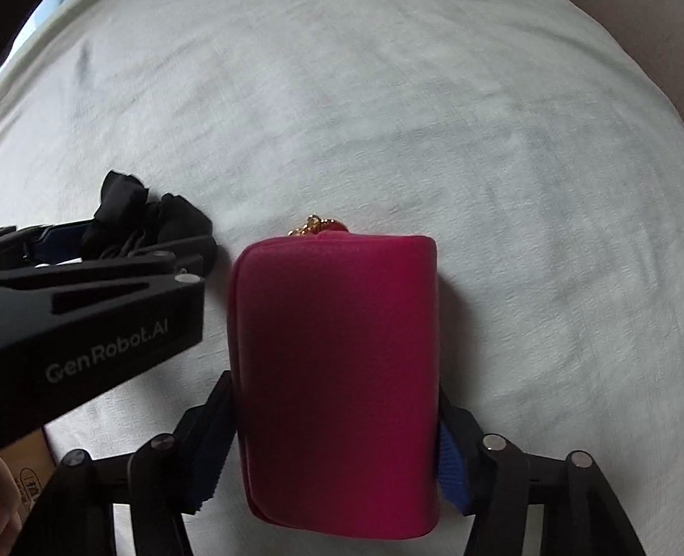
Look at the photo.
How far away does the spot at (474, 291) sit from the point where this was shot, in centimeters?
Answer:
11.4 cm
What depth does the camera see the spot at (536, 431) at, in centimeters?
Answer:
10.1 cm
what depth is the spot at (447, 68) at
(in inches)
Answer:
5.1 in
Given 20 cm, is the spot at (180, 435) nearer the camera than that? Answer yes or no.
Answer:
yes
